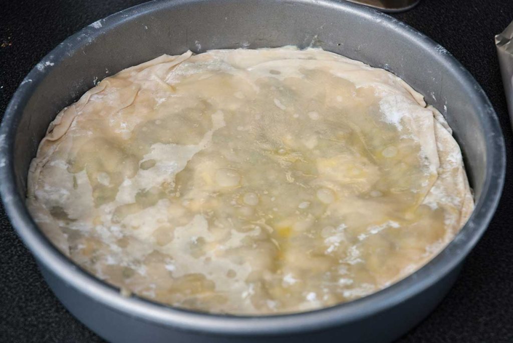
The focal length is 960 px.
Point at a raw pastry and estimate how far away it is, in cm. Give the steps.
Position in the image: (249, 179)
Opposite edges: (30, 179), (467, 182)
Size in the image = √((467 - 30)² + (182 - 179)²) = 437 px
True size ≈ 23.0 cm
Depth = focal length · true size / size in the image = 960 · 23.0 / 437 = 50.5 cm
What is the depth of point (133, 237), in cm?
47.6
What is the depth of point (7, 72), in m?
0.630
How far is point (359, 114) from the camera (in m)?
0.542
